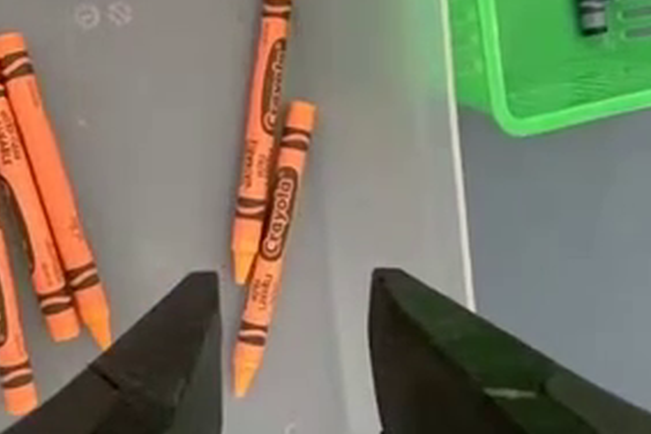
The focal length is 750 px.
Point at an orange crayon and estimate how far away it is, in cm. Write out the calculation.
Position in the image: (264, 287)
Edges: (240, 396), (303, 103)
Span in pixels = √((303 - 240)² + (396 - 103)²) = 300 px
Actual span ≈ 9.2 cm
Distance from the camera = focal length × actual span / span in pixels = 750 × 9.2 / 300 = 23.0 cm
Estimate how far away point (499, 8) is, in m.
0.26
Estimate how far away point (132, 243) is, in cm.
22.0
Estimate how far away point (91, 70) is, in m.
0.21
